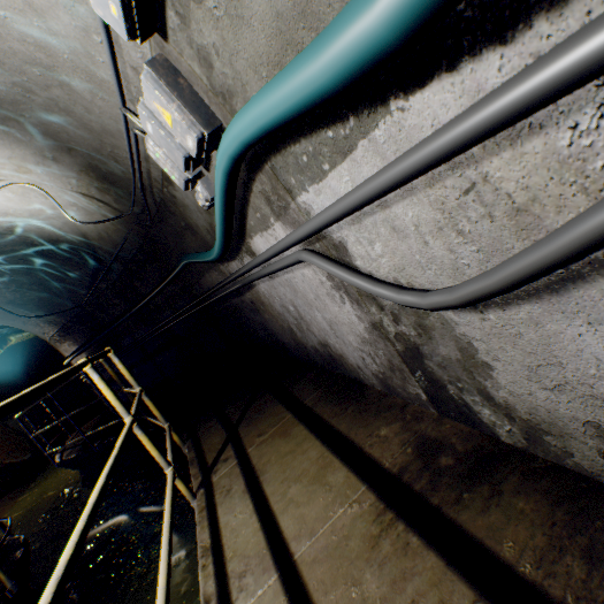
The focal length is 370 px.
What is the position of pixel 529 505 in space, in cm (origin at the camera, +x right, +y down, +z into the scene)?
(75, 66, 123)

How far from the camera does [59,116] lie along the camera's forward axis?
3067 mm

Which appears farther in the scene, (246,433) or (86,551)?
(86,551)

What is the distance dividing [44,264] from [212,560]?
629 centimetres

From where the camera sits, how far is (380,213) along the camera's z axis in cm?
120

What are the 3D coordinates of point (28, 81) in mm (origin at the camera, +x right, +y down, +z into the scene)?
(-1996, -1618, 2639)

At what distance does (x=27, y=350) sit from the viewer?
15.9 metres

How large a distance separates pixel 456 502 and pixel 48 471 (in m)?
15.2

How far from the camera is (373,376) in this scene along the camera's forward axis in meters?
2.40

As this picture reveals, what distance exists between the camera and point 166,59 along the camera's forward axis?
164 cm

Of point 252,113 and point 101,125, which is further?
point 101,125

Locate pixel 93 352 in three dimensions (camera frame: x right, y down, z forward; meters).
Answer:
(-4.34, 1.03, 7.88)

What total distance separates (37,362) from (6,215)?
14.2 meters

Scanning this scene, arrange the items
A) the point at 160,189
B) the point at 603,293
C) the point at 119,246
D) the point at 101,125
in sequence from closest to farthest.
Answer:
1. the point at 603,293
2. the point at 101,125
3. the point at 160,189
4. the point at 119,246

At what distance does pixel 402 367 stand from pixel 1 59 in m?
3.27

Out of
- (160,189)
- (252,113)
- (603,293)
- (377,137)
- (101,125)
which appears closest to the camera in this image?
(603,293)

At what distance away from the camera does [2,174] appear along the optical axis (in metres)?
4.19

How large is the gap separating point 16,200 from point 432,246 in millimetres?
5644

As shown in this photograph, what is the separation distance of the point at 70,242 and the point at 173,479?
488cm

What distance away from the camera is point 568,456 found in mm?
1213

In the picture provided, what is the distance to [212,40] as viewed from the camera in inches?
50.6

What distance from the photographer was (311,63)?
77 cm
